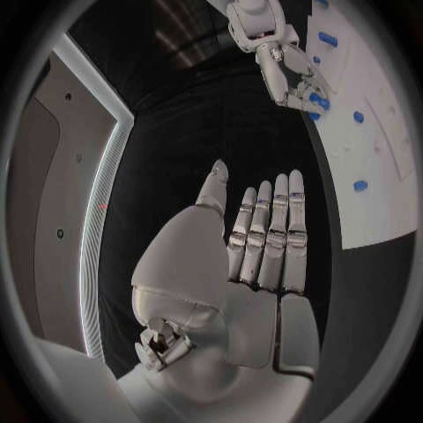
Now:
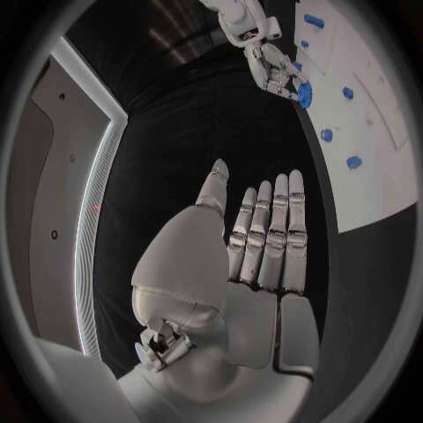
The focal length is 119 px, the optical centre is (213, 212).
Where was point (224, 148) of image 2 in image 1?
[230, 152]
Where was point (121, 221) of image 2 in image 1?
[127, 222]
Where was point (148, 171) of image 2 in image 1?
[154, 173]
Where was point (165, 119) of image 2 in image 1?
[171, 121]
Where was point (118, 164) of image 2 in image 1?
[124, 165]
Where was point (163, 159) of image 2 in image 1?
[170, 161]
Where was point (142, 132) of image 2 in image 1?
[148, 134]
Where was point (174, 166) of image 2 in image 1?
[180, 170]
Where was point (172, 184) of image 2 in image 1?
[178, 187]
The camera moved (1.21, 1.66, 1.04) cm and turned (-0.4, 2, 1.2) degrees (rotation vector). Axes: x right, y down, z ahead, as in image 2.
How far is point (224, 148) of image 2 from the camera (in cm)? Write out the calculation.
In image 1: (230, 152)
Lens distortion: too large to triangulate
Depth ≈ 78.2 cm
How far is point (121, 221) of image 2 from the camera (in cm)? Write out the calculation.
In image 1: (127, 222)
Lens distortion: too large to triangulate
Depth ≈ 89.1 cm
